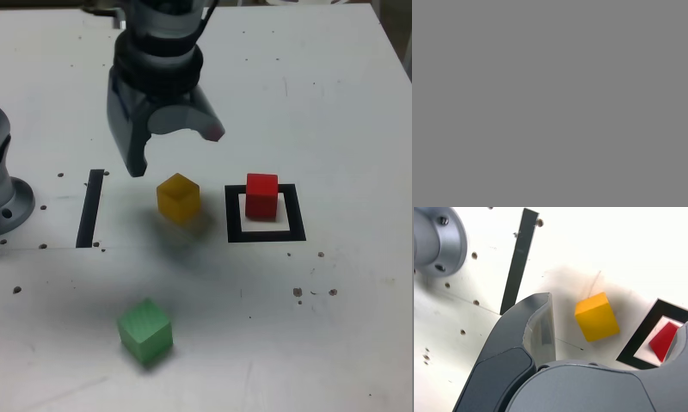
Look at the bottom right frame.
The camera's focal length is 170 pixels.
what is distance of the yellow cube @ (597, 316) to the camera
(in inches)

7.3 inches

what is distance of the point at (456, 345) to the camera
(in inches)

11.8 inches

what is distance of the red cube @ (663, 340) to the camera
(in inches)

8.7 inches

what is distance of the point at (637, 292) to the camera
(in inches)

8.1 inches

